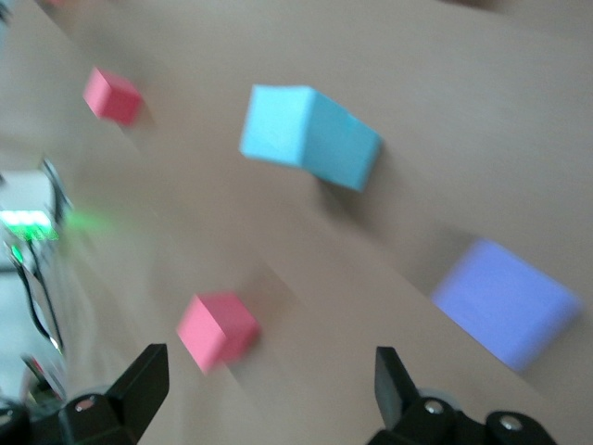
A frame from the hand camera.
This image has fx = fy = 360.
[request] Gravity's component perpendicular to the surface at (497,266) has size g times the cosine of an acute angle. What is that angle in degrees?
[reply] About 2 degrees.
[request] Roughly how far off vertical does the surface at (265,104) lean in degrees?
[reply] About 89 degrees.
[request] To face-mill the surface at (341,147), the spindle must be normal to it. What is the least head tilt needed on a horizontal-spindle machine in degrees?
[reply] About 0 degrees.
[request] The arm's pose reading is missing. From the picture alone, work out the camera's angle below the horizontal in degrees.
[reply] About 55 degrees.
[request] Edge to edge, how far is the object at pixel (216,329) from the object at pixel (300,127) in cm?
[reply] About 17cm.
